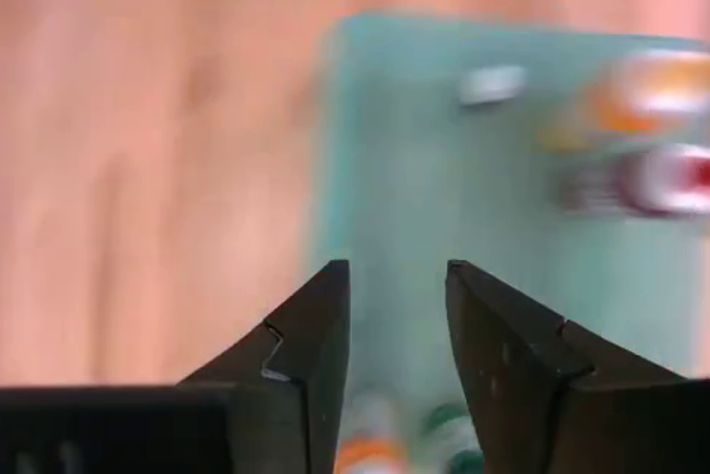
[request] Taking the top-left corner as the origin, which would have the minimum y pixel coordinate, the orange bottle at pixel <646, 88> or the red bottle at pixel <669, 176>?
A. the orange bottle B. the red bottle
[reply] A.
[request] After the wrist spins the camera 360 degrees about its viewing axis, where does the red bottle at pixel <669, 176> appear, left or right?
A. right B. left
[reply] A.
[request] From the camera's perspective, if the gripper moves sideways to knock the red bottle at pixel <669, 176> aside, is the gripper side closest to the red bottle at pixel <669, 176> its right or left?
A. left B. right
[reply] B.
